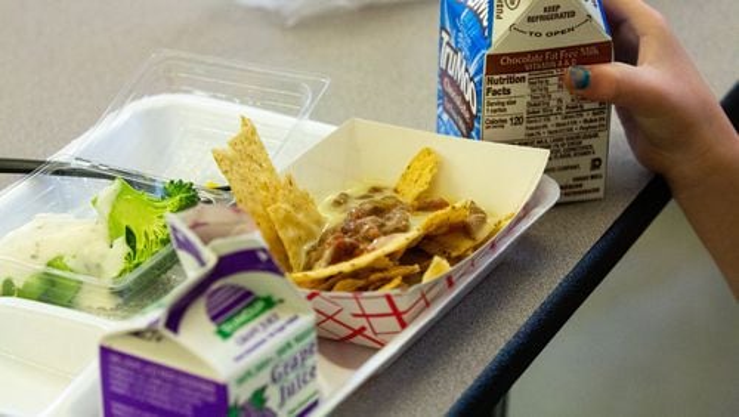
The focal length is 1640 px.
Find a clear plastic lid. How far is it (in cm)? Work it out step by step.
Position in the image: (195, 113)
Edge pixels: (74, 151), (325, 86)
Span in the image = √((325 − 74)² + (151 − 86)²) = 259 px
Real span ≈ 14.6 cm
Depth = focal length × real span / span in the image = 1640 × 14.6 / 259 = 92.4 cm
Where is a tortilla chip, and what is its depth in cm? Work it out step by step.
Position in the image: (253, 184)
Edge pixels: (241, 119), (285, 269)
Span in the image = √((285 − 241)² + (269 − 119)²) = 156 px
Real span ≈ 7.2 cm
Depth = focal length × real span / span in the image = 1640 × 7.2 / 156 = 75.7 cm
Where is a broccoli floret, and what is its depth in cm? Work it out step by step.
Position in the image: (145, 218)
Edge pixels: (121, 271), (182, 181)
Span in the image = √((182 − 121)² + (271 − 181)²) = 109 px
Real span ≈ 5.2 cm
Depth = focal length × real span / span in the image = 1640 × 5.2 / 109 = 78.2 cm
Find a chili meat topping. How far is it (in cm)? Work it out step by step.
Position in the image: (358, 225)
Edge pixels: (306, 259), (399, 198)
Span in the image = √((399 − 306)² + (259 − 198)²) = 111 px
Real span ≈ 5.2 cm
Depth = focal length × real span / span in the image = 1640 × 5.2 / 111 = 76.8 cm
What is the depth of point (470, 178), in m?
0.81
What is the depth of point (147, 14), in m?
1.12
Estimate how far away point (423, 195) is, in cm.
80.2
